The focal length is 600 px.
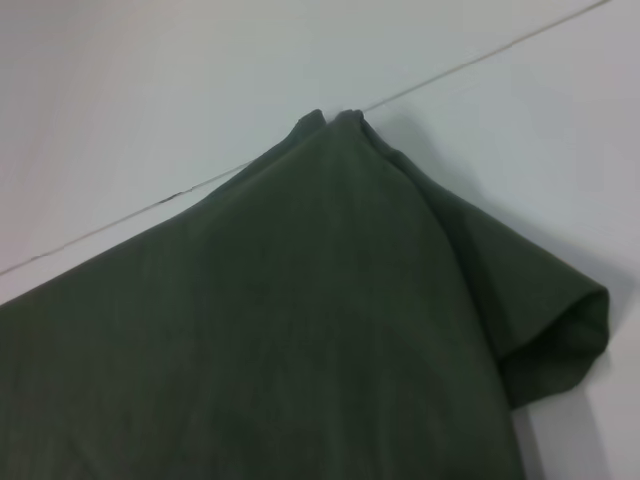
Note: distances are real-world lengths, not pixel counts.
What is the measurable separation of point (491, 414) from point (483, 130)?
0.432ft

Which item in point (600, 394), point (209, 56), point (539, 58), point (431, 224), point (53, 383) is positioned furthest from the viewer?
point (209, 56)

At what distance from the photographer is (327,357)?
24.4 cm

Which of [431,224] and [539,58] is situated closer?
[431,224]

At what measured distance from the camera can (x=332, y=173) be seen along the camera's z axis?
0.278 m

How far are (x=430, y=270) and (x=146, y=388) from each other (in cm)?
15.2

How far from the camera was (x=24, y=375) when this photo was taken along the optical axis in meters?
0.342

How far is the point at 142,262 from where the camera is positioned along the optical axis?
13.27 inches

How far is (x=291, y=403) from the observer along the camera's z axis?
24.3cm

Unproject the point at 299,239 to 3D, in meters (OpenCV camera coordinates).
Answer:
(-0.012, -0.001, 0.276)

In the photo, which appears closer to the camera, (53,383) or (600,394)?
(600,394)

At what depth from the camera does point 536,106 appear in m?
0.266

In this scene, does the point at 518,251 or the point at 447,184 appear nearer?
the point at 518,251

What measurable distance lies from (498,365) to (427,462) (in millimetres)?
40

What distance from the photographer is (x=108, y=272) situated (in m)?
0.346

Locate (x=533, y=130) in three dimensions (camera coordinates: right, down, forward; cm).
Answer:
(8.9, -4.8, 26.1)

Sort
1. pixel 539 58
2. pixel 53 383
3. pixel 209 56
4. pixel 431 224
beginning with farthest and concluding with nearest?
pixel 209 56
pixel 53 383
pixel 539 58
pixel 431 224

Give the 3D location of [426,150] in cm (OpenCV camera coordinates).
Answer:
(4.7, -4.3, 28.4)

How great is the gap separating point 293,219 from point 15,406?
0.190 metres

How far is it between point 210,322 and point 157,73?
0.250 metres

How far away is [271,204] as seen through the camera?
0.294 metres

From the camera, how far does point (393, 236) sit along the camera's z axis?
0.244 m

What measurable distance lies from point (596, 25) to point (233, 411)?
23.1 cm
